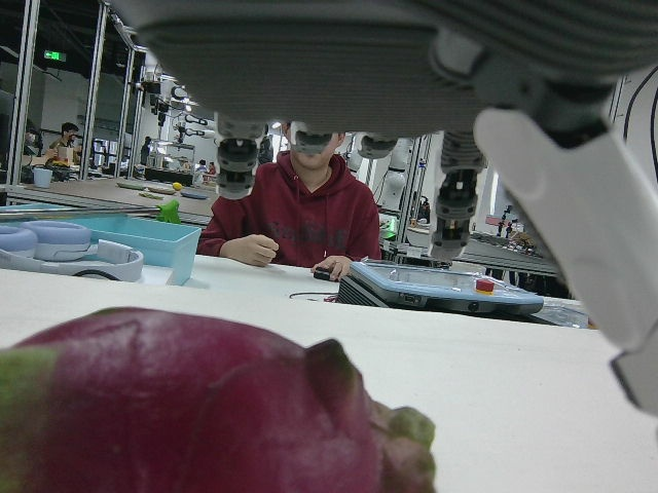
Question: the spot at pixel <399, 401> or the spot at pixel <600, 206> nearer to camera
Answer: The spot at pixel <600, 206>.

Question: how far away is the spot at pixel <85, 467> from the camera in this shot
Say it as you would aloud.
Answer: Four inches.

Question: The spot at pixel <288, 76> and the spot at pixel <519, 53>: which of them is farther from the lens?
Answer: The spot at pixel <288, 76>.

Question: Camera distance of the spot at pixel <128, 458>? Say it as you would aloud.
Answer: Four inches.

